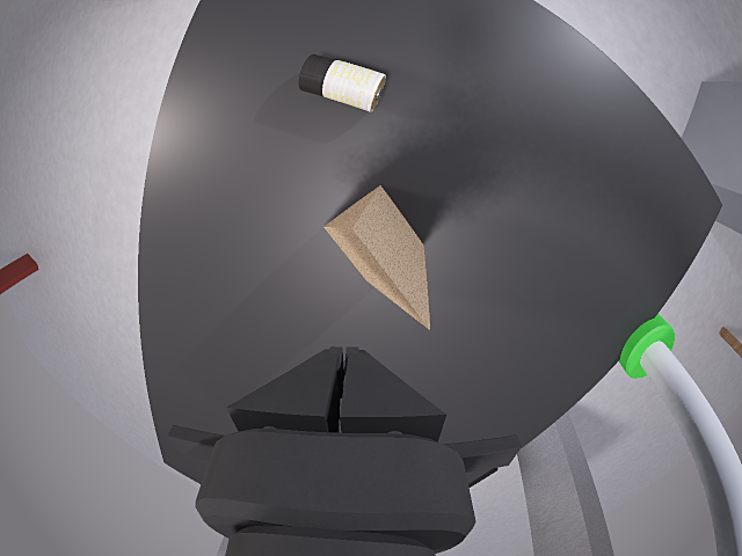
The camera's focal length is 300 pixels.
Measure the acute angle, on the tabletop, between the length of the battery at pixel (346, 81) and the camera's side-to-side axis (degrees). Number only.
21
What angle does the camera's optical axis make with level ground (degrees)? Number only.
63
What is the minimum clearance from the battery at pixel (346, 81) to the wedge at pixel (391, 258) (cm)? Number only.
6.3
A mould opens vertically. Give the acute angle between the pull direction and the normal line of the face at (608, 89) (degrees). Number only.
0
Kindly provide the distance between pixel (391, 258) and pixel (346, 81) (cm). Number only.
13.9
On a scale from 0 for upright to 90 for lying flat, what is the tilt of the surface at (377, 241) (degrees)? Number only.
0
